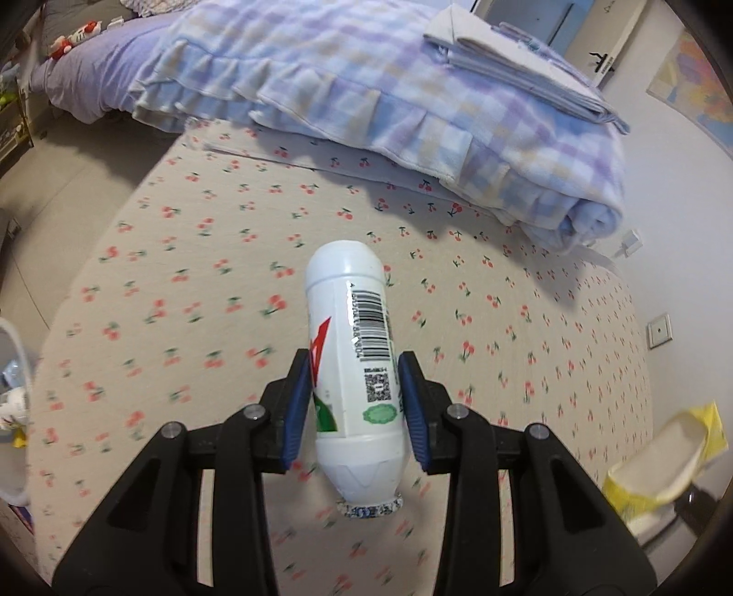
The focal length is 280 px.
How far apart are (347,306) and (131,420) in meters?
0.158

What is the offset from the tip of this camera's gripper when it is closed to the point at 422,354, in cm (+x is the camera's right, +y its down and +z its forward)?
(5.0, 1.4, 6.9)

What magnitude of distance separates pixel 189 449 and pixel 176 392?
0.341 feet

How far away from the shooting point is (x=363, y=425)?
0.089m

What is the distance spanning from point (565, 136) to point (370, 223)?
0.227 m

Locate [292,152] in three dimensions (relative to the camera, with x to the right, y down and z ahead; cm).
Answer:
(-6.4, -13.8, 25.8)

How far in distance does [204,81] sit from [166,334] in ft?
0.983

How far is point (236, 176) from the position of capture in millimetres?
234

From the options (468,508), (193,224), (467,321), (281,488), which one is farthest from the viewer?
(467,321)

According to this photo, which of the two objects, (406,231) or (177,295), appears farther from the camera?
(406,231)

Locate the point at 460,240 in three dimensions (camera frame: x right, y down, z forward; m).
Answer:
(0.106, -0.049, 0.270)

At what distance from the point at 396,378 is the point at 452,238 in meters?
0.205

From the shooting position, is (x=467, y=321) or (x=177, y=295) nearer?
(x=177, y=295)

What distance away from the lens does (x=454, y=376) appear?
0.197m

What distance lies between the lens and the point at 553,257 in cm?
31.2

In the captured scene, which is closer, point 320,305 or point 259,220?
point 320,305

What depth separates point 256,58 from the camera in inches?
8.54

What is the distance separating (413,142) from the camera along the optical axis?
215 mm

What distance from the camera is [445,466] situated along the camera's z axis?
6.3 cm

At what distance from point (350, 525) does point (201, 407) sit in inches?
4.61

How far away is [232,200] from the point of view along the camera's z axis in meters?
0.219

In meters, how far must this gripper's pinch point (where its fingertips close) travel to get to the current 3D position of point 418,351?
0.084

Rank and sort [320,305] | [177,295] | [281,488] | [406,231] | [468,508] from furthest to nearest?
[406,231], [177,295], [281,488], [320,305], [468,508]

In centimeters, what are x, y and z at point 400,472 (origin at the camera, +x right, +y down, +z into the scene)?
(1.7, 6.8, 8.8)

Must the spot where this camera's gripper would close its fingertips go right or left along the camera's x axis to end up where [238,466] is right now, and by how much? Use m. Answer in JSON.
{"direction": "left", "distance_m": 0.028}

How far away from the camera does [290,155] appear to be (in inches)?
10.15

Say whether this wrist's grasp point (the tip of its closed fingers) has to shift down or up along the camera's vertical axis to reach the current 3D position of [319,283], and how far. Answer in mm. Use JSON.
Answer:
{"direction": "up", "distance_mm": 37}
